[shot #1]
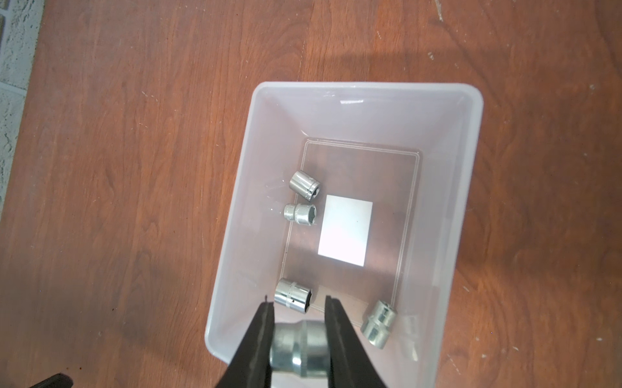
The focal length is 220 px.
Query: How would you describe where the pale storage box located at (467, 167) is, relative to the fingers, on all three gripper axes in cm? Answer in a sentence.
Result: In the tool frame, the pale storage box located at (467, 167) is offset from the fingertips by 6.7 centimetres right, 5.6 centimetres up and 2.1 centimetres forward.
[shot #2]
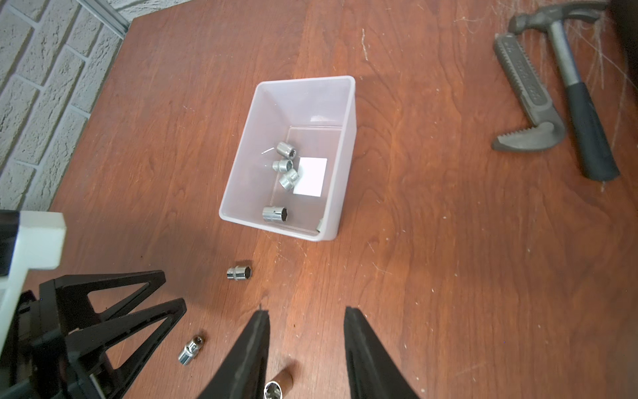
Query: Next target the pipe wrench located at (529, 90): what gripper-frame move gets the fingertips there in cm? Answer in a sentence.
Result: Seen from the gripper's frame, the fingertips reach the pipe wrench located at (529, 90) by moving 20.3 centimetres right, 7.7 centimetres up and 16.5 centimetres forward.
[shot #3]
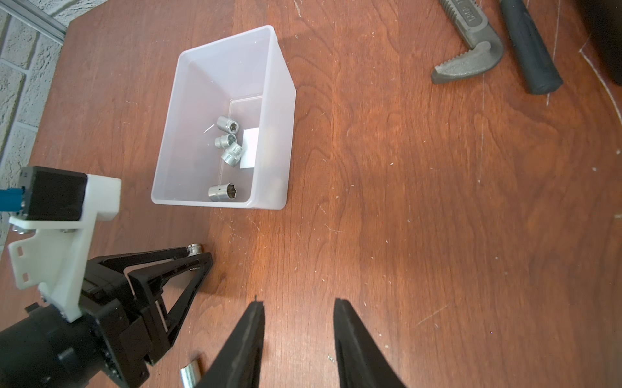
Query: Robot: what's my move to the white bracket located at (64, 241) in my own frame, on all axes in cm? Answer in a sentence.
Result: My fingers reach the white bracket located at (64, 241) once I move 14.9 centimetres left, 0.0 centimetres up and 4.5 centimetres forward.
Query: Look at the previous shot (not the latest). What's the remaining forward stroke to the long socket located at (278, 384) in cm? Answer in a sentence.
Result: The forward offset of the long socket located at (278, 384) from the gripper's fingertips along the gripper's pointing direction is 4.8 centimetres.
